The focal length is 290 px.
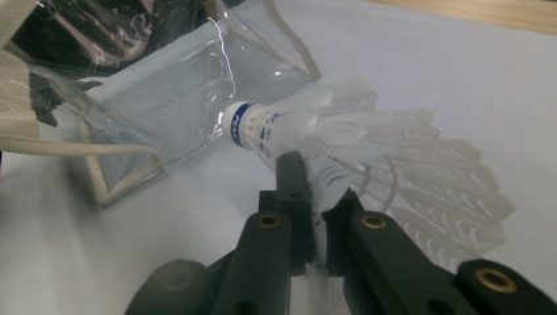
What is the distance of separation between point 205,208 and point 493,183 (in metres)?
0.202

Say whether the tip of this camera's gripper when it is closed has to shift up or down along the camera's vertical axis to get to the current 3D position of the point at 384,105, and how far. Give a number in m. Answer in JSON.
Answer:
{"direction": "up", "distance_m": 0.052}

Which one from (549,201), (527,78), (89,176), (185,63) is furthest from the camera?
(185,63)

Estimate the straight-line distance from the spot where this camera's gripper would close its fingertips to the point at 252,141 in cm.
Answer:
6.0

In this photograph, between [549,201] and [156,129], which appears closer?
[549,201]

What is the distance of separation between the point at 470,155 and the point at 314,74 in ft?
0.534

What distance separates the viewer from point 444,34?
293 millimetres

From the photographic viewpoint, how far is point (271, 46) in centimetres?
37.0

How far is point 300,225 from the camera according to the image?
79 millimetres

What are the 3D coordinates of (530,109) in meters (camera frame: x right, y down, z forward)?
(0.186, -0.035, 0.209)

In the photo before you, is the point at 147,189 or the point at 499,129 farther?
the point at 147,189

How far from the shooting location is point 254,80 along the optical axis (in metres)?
0.328

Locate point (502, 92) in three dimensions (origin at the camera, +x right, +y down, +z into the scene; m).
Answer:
(0.179, -0.051, 0.226)

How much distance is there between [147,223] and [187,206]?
0.115 ft

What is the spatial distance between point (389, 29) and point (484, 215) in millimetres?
242

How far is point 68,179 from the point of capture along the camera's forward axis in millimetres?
299

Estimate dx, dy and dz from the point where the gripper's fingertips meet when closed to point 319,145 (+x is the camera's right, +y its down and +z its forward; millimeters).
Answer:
(10, -12, 17)

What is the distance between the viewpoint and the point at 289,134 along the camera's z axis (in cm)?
14.4

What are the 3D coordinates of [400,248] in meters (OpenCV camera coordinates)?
(0.026, 0.020, 0.061)

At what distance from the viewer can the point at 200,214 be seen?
0.226 m

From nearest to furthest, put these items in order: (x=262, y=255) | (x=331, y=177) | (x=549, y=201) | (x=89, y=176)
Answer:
(x=262, y=255) < (x=331, y=177) < (x=549, y=201) < (x=89, y=176)

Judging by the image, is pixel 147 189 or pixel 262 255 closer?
pixel 262 255

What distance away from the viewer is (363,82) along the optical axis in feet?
0.915

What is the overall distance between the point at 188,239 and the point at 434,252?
0.536 feet

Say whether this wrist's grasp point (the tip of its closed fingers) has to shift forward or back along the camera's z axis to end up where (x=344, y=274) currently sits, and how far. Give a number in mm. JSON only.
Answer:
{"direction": "back", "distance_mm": 36}

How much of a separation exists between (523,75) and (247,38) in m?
0.314

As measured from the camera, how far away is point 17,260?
24.3 cm
